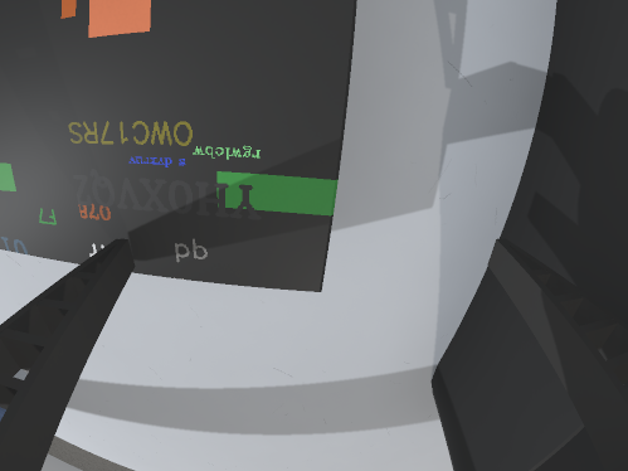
Input: what depth is the box at (168, 73) at
Give it in mm. Leave out the unit.
Output: 72
Input: distance camera pixel (553, 66)
Give it in mm. Leave out the unit.
Output: 89
Input: How far is pixel (347, 466) from the end of the gripper fingers, in mm? Leave out the unit.
Output: 236
Input: Say whether the box at (168, 73) is left of the gripper.
Output: Yes.
